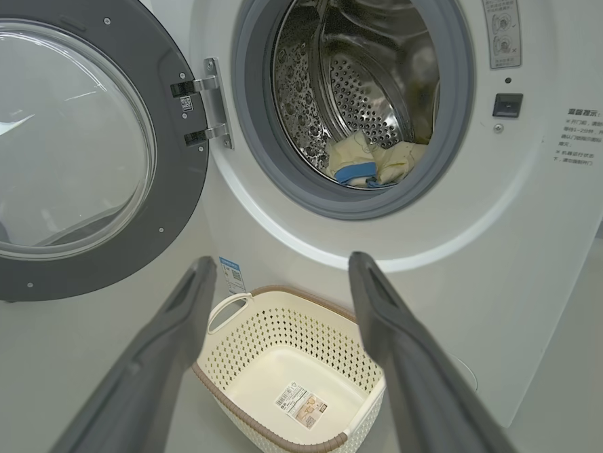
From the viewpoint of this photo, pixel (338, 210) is 19.3 inches away.
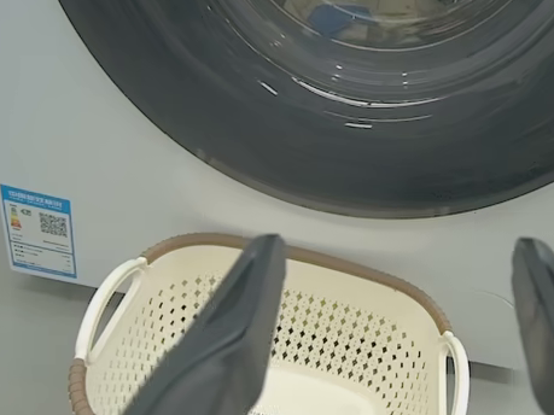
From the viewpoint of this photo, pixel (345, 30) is 18.8 inches away.
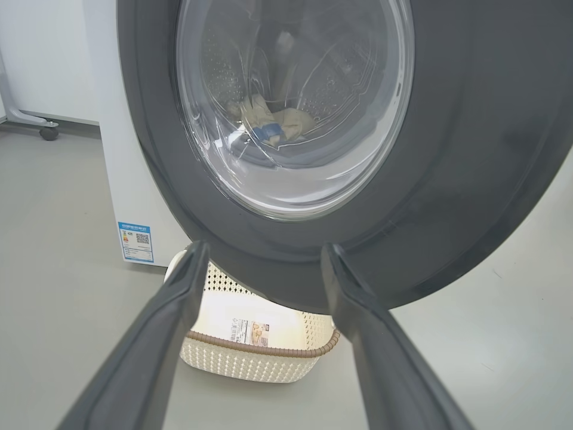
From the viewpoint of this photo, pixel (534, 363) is 26.5 inches away.
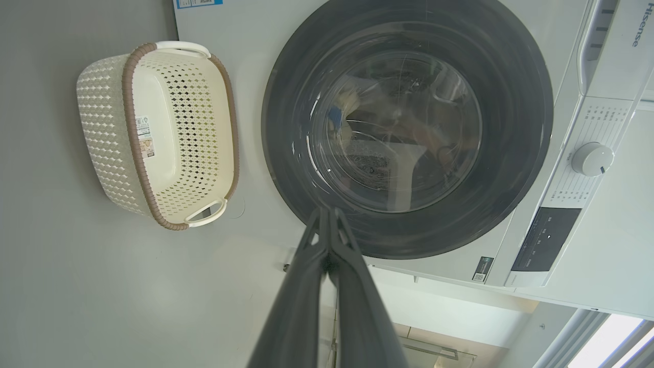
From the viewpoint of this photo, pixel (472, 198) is 17.0 inches away.
